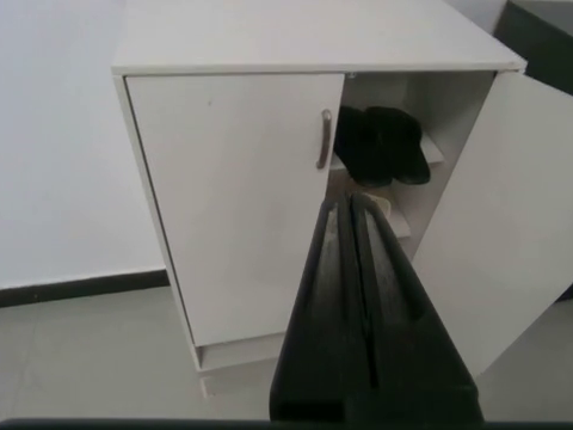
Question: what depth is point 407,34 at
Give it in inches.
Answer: Somewhere near 16.8 inches.

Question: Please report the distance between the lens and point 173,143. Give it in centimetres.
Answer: Roughly 38.2 centimetres from the viewpoint.

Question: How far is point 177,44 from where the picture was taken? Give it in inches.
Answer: Looks like 13.9 inches.

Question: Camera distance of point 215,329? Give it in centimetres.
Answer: The camera is 65.9 centimetres from point 215,329.

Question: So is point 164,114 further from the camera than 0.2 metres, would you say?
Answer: yep

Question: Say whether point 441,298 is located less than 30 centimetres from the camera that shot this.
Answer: nope

